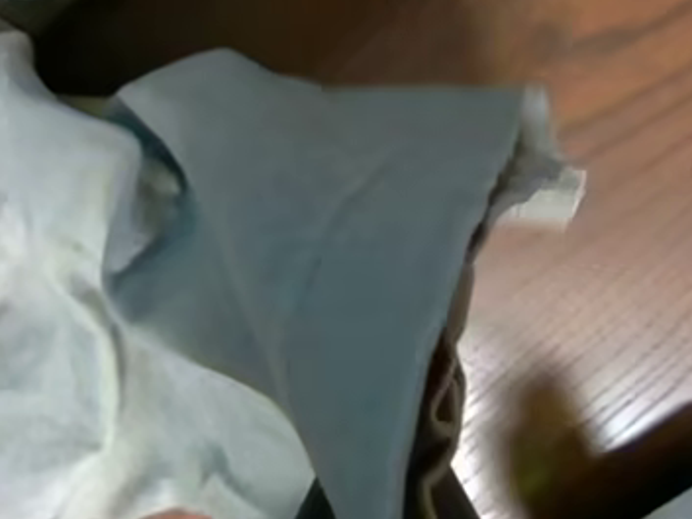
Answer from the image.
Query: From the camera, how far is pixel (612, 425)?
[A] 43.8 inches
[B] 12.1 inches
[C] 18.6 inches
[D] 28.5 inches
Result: B
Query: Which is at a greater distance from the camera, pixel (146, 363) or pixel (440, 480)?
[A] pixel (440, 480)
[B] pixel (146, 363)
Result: B
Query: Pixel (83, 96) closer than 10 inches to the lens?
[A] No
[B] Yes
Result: A
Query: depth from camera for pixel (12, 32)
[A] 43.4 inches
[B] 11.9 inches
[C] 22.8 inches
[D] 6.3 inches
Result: B
